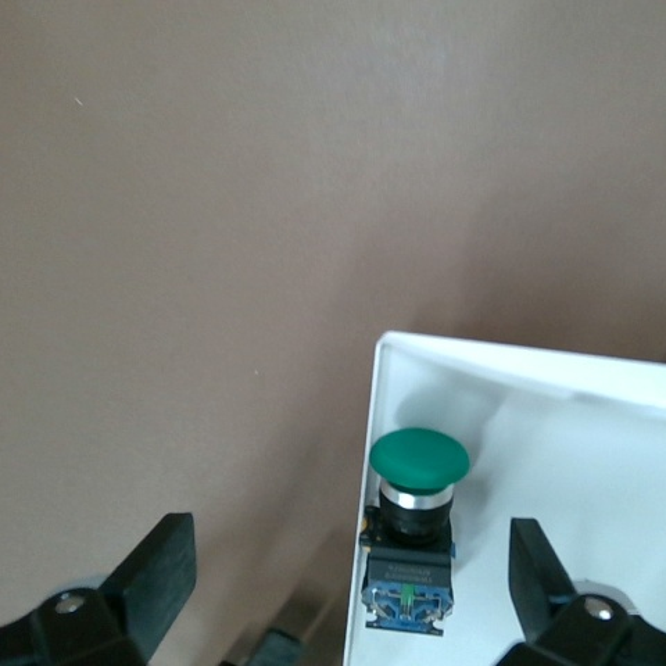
[INFO] lateral correction for the button near <412, 533>: right
[INFO] fingertip plane to the button near <412, 533> (mm): 42
[INFO] EE-frame vertical error the button near <412, 533> (mm; positive means up): -23
